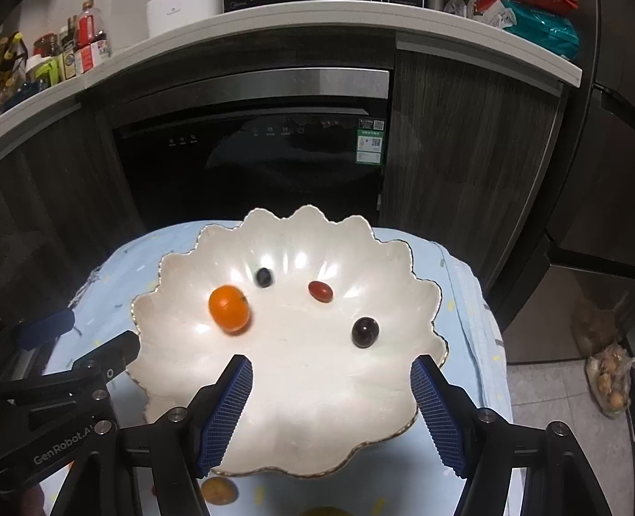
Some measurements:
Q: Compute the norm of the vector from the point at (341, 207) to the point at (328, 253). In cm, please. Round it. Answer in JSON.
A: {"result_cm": 25}
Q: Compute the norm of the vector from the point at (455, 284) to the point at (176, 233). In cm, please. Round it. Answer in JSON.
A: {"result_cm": 42}
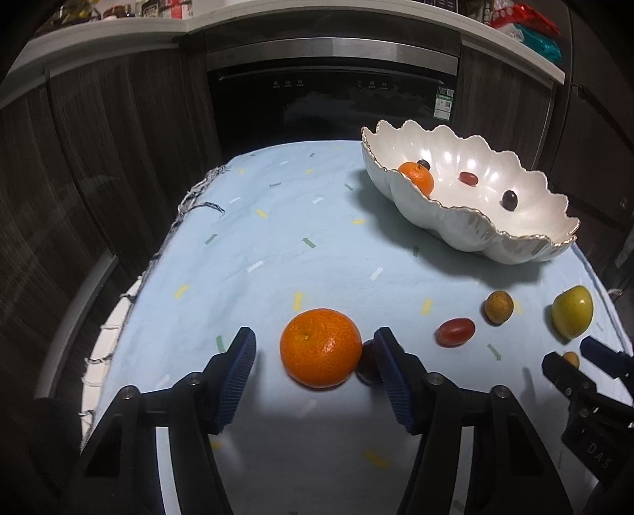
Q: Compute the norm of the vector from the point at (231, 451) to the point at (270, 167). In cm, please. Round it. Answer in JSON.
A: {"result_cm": 33}
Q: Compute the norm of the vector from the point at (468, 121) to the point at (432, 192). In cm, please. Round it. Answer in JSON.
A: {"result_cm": 38}
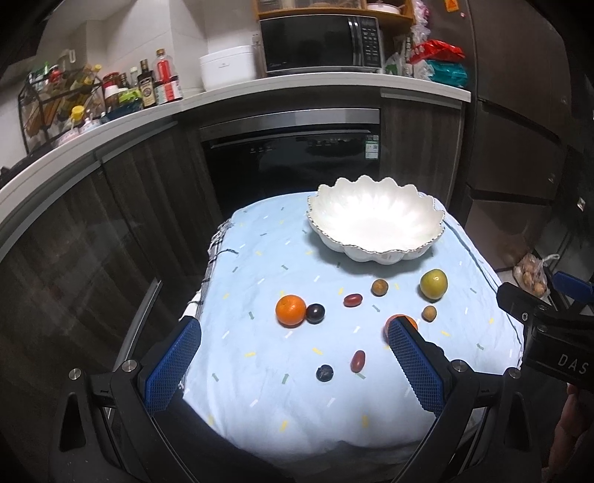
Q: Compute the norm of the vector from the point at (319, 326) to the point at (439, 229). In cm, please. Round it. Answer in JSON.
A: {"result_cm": 27}
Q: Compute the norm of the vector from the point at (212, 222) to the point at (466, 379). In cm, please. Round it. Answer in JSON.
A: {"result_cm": 90}
